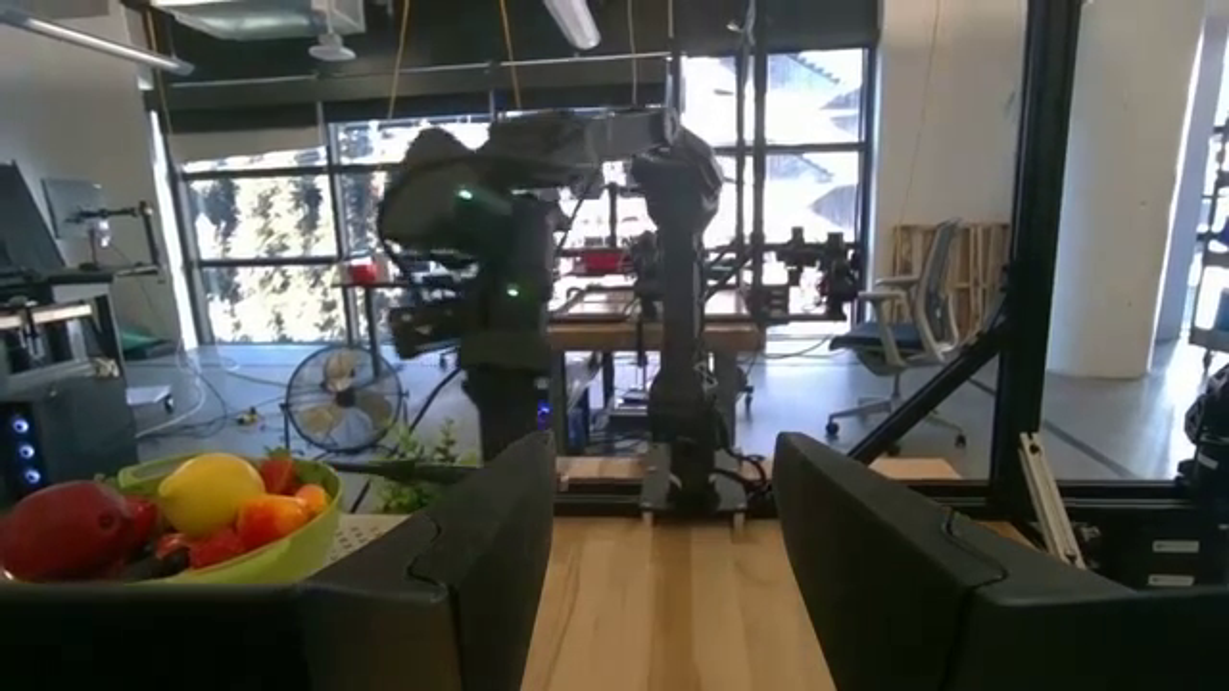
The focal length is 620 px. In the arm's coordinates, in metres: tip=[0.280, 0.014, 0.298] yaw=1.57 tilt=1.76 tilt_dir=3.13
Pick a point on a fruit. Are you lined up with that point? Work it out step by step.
Fruit: pixel (212, 494)
Spot straight below the gripper: below the picture
Error right in the picture ≈ -0.217 m
Error up in the picture ≈ 0.187 m
Picture right, in the arm's axes = (cos(yaw), sin(yaw)) = (cos(1.57), sin(1.57)) = (0.001, 1.000)
Picture up, in the arm's axes = (-sin(yaw), cos(yaw)) = (-1.000, 0.001)
Move = error right × picture right + error up × picture up = -0.217 × (0.001, 1.000) + 0.187 × (-1.000, 0.001) = (-0.187, -0.217) m
New position = tip + move = (0.280, 0.014) + (-0.187, -0.217) = (0.093, -0.203) m
Length of the move = √((-0.187)² + (-0.217)²) = 0.286 m
Lined up (within 0.02 m)? 0.286 ≥ 0.02, so no
